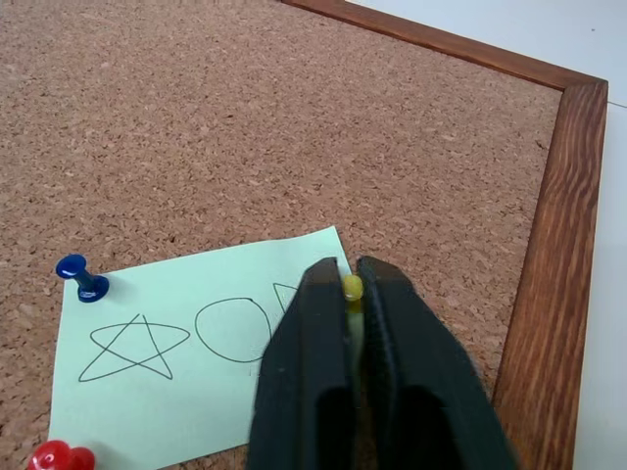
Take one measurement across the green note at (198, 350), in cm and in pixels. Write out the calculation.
True size ≈ 5.0 cm
Endpoints: (179, 257), (219, 449)
Apparent size = sqrt((219 - 179)^2 + (449 - 257)^2) = 196 px
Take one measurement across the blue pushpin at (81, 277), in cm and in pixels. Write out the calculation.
True size ≈ 1.4 cm
Endpoints: (62, 258), (101, 297)
Apparent size = sqrt((101 - 62)^2 + (297 - 258)^2) = 55 px
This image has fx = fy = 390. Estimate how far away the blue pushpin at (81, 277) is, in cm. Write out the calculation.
Depth = focal length * true size / apparent size = 390 * 1.4 / 55 = 9.9 cm
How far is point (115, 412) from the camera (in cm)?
8.3
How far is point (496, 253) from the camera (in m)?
0.117
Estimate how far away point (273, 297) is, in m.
0.102
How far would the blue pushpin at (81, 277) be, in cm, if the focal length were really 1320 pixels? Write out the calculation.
Depth = focal length * true size / apparent size = 1320 * 1.4 / 55 = 33.6 cm
